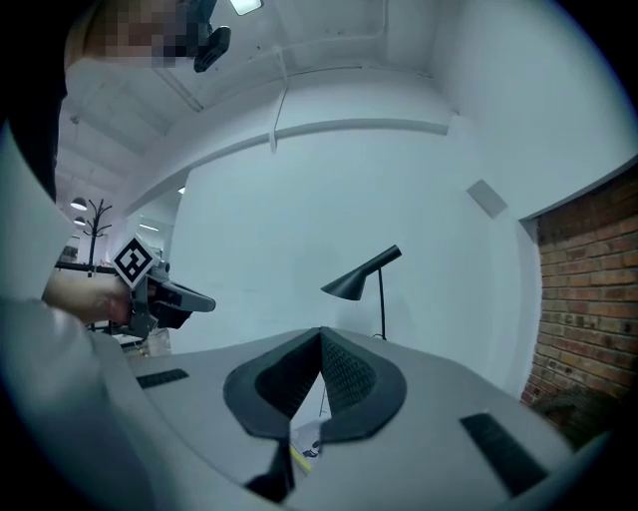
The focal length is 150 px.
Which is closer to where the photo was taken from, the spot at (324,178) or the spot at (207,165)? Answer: From the camera's viewpoint, the closer of the spot at (324,178) and the spot at (207,165) is the spot at (324,178).
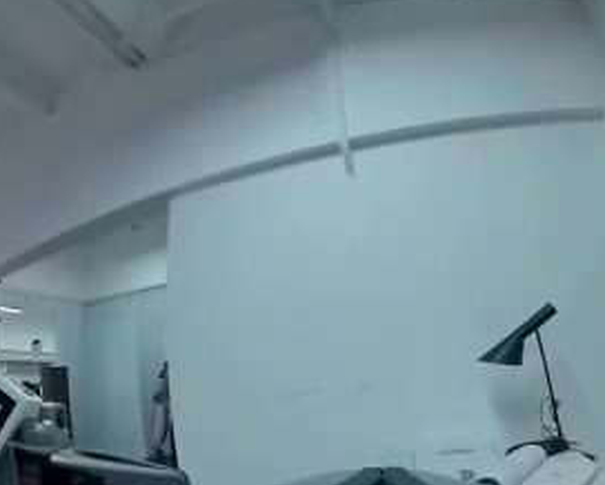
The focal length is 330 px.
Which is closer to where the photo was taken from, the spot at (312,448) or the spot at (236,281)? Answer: From the camera's viewpoint, the closer of the spot at (312,448) and the spot at (236,281) is the spot at (312,448).
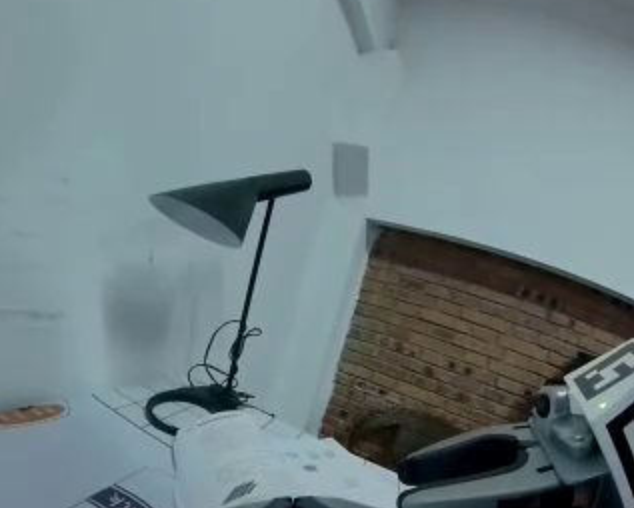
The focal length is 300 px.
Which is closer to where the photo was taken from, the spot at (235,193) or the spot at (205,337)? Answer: From the camera's viewpoint, the closer of the spot at (235,193) and the spot at (205,337) is the spot at (235,193).
